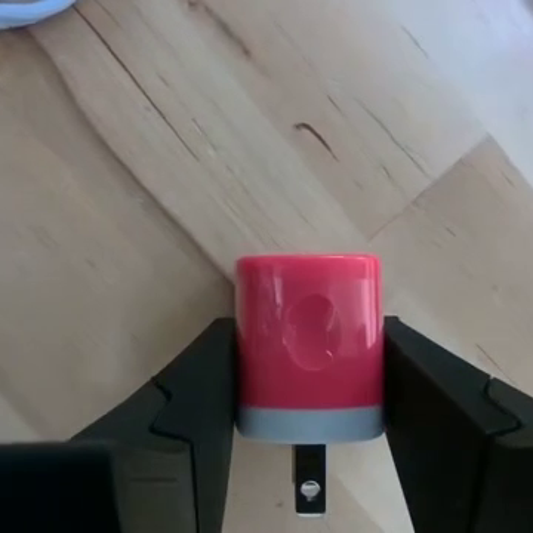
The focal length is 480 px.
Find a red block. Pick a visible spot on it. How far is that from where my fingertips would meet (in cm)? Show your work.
Where the fingertips would meet: at (316, 344), depth ~ 10.9 cm
Red block: at (307, 344), depth ~ 9.0 cm
Forward = object depth - fingertip depth = 9.0 - 10.9 = -1.9 cm
Right of the fingertips ~ -0.3 cm
Down from the fingertips ~ -0.3 cm
Total distance = sqrt(forward**2 + right**2 + down**2) = sqrt((-1.9)**2 + (-0.3)**2 + (-0.3)**2) = 1.9 cm
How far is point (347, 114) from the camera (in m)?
0.116
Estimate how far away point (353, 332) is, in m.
0.091
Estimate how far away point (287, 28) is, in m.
0.114
